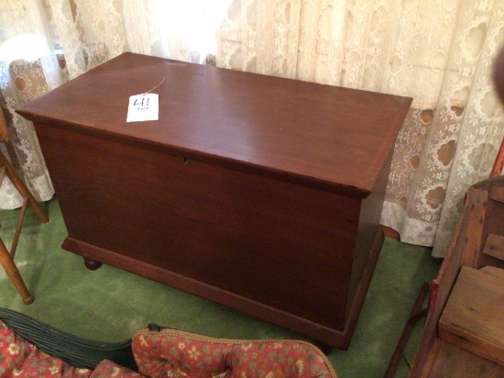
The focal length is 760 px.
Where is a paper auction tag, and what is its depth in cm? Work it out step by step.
Location: (143, 107)
Endpoints: (127, 114), (158, 102)
Apparent size = √((158 - 127)² + (114 - 102)²) = 33 px
Physical size ≈ 10.5 cm
Distance = focal length × physical size / apparent size = 760 × 10.5 / 33 = 241.8 cm
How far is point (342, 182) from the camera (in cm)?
205.0
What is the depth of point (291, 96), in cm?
244.2
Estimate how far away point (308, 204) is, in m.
2.16
